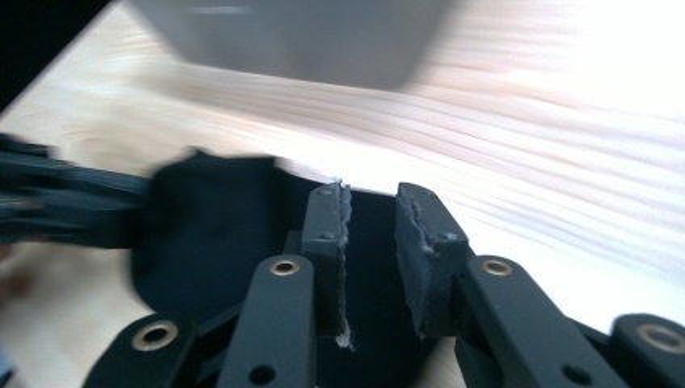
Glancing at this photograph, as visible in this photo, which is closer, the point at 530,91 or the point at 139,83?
the point at 530,91

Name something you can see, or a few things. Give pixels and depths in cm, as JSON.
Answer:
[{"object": "cloth", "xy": [218, 227], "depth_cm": 17.1}]

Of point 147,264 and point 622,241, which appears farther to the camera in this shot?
point 147,264

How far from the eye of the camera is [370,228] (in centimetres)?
15.3

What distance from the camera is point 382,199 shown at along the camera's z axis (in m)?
0.163

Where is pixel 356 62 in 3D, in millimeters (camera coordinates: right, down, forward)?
(8, -70, 184)

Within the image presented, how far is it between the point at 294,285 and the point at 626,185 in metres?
0.136

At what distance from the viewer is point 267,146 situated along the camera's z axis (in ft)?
0.688

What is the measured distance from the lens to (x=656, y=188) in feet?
0.420

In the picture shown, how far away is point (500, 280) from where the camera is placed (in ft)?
0.217

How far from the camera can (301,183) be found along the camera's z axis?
0.607 ft

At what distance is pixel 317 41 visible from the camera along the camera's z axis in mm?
182

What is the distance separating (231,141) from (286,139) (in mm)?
41

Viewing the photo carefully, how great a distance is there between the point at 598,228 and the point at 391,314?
3.27 inches

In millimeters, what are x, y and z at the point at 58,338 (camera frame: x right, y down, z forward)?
(-158, 80, 195)

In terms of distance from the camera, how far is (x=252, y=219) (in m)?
0.169

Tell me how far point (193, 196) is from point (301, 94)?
3.56 inches

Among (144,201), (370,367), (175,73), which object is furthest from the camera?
(175,73)
